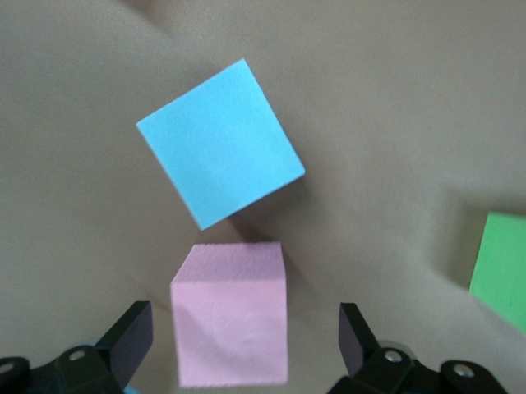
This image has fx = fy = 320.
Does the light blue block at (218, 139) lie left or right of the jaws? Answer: left
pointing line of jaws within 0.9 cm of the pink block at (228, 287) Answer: no
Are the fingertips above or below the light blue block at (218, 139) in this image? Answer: below
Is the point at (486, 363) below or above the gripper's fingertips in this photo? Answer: below
